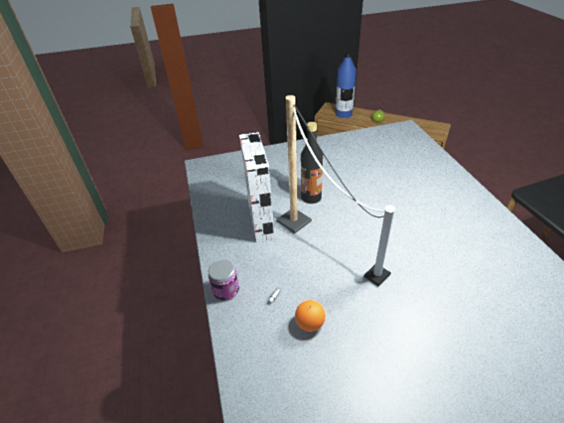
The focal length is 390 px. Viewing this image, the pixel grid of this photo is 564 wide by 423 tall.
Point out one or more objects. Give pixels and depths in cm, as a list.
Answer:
- bottle (311, 169): 130.0 cm
- jar (223, 279): 104.4 cm
- box (257, 186): 112.0 cm

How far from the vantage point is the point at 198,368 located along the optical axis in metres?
1.63

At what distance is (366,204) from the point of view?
4.557ft

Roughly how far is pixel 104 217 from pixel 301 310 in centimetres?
170.4

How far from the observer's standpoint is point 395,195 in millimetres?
1419

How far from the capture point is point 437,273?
114.2 centimetres

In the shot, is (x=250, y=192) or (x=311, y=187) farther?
(x=311, y=187)

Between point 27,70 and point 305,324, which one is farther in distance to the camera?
point 27,70

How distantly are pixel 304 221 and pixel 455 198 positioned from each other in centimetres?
56.4

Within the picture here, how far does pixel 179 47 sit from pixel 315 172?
5.291 ft

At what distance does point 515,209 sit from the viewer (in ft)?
7.45

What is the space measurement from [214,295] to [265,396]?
31.8 cm

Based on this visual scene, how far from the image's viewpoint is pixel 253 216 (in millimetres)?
1194

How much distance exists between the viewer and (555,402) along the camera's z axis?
0.86 metres

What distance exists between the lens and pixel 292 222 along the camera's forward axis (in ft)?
4.30

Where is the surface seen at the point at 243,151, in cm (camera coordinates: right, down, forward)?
(-11.2, -17.7, 114.3)

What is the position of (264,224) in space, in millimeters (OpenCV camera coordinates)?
(-54, 42, 1225)

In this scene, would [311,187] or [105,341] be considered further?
[105,341]
